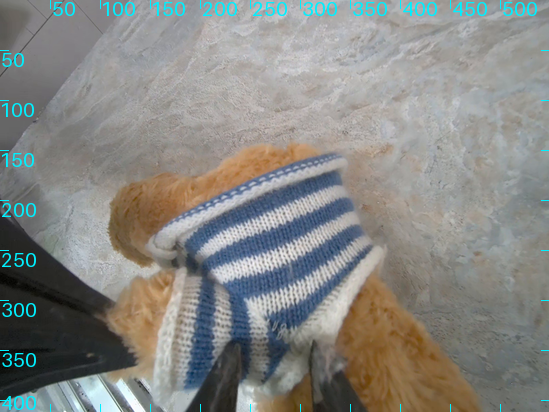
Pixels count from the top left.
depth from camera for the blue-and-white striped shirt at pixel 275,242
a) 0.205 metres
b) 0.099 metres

b

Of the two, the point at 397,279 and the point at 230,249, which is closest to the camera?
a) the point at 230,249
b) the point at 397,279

a

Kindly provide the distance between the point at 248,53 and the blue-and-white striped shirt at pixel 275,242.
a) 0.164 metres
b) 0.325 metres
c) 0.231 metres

b

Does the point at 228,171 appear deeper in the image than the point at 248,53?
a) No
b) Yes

a

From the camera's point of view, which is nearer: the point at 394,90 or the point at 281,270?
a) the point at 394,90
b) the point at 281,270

b

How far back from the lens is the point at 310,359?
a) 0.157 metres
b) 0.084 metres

b

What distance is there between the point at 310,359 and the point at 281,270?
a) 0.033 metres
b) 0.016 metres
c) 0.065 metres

a

